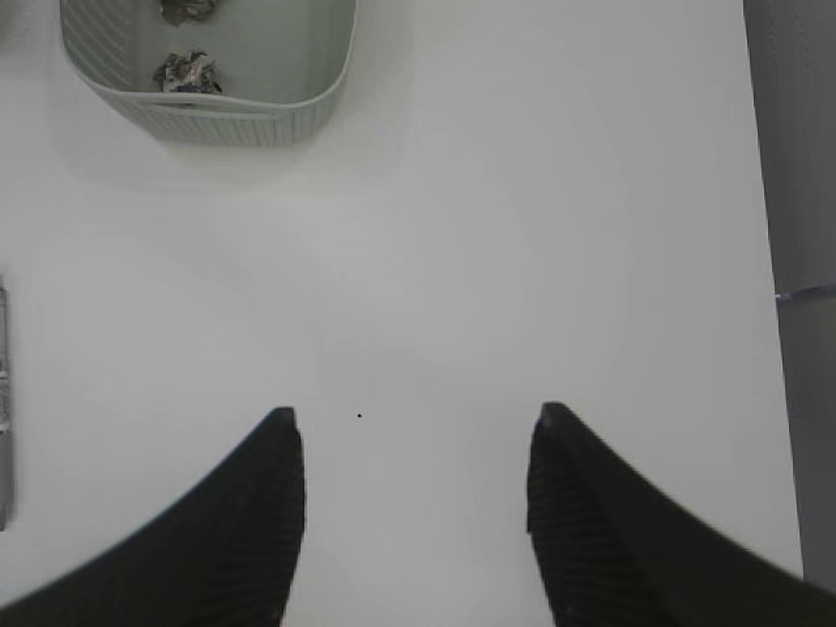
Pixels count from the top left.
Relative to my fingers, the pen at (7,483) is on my left.
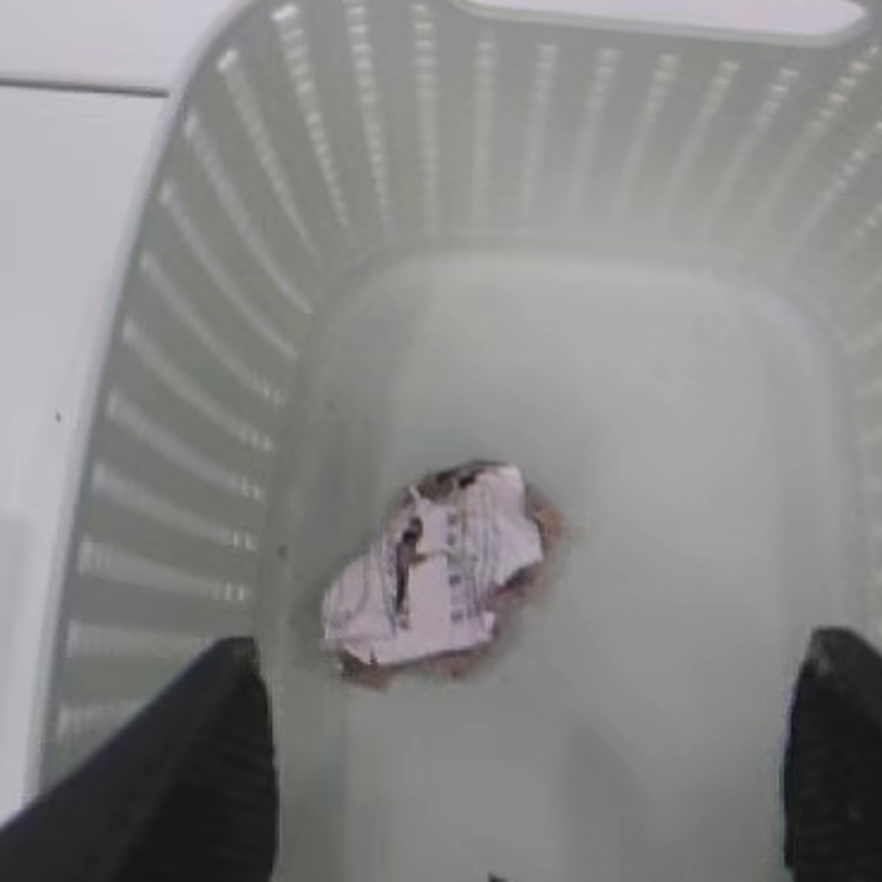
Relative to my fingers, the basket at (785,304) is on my right.
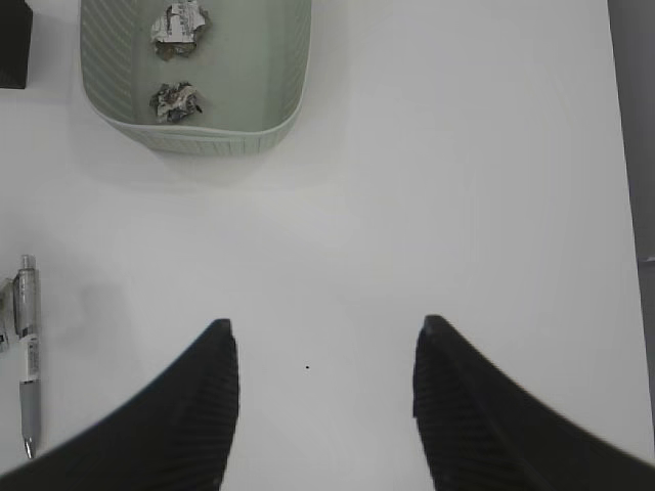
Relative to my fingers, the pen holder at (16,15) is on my left.
